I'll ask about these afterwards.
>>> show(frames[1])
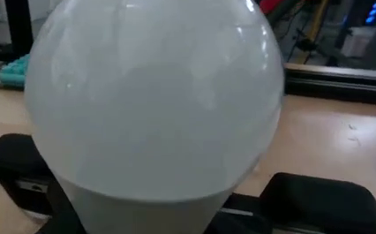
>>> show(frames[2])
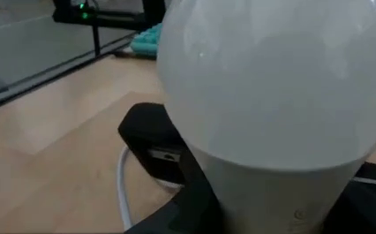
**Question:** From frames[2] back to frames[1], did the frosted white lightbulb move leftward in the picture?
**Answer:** yes

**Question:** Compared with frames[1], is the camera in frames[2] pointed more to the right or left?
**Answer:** left

